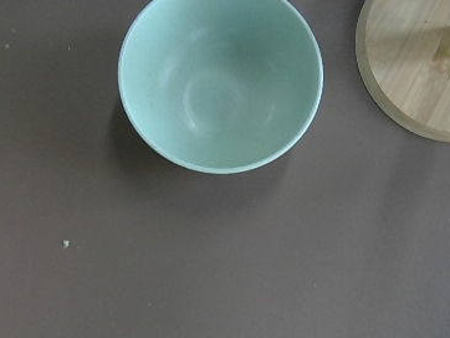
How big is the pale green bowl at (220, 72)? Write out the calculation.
Real size ≈ 13.2 cm
Opposite edges: (149, 4), (291, 145)
Size in pixels = sqrt((291 - 149)^2 + (145 - 4)^2) = 200 px
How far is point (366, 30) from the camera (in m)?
0.43
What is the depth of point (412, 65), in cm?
42.9
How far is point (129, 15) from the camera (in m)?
0.44
